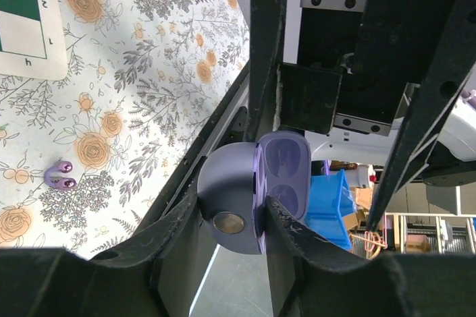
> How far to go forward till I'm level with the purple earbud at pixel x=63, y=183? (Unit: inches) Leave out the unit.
3.5
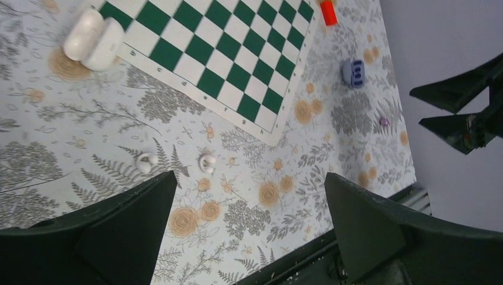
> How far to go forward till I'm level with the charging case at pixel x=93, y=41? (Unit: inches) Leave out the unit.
7.8
